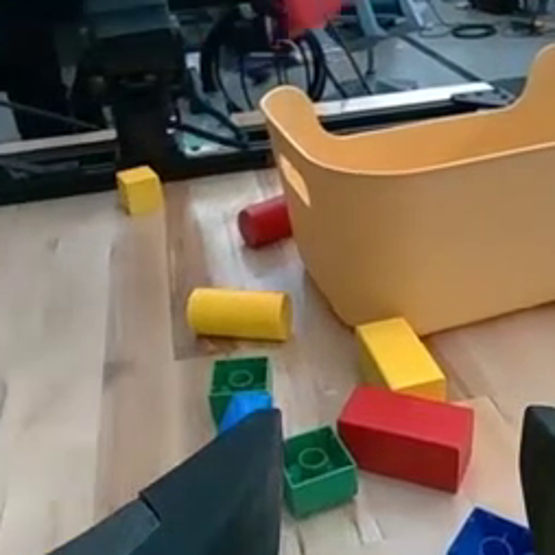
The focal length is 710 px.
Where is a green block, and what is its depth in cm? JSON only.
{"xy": [320, 468], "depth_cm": 32.6}
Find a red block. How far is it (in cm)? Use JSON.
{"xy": [407, 435], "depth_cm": 32.6}
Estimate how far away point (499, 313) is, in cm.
44.2
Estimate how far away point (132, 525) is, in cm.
6.8
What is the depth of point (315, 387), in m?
0.404
